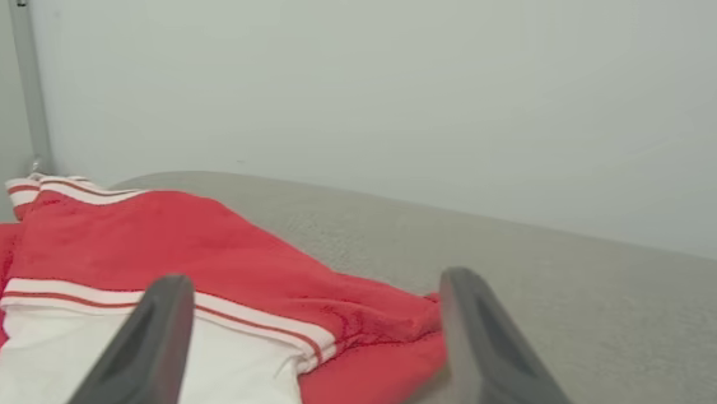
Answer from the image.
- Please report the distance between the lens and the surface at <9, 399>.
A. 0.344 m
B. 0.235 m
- B
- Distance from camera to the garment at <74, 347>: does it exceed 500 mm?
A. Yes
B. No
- B
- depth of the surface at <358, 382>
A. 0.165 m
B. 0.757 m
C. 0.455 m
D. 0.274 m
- D
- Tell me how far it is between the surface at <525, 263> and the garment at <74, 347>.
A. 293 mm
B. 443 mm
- A
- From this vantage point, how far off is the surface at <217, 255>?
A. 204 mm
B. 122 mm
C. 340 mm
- C
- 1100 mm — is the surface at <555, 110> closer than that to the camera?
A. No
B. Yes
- B
